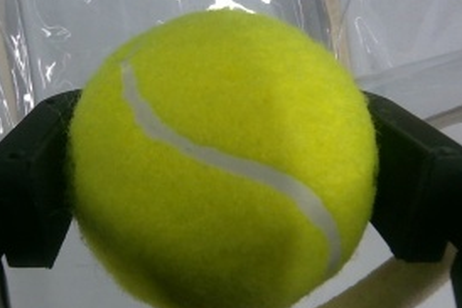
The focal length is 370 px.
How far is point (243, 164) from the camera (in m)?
0.07
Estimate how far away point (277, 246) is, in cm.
6.5
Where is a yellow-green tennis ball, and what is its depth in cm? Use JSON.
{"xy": [223, 147], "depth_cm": 6.7}
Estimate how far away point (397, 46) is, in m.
0.27
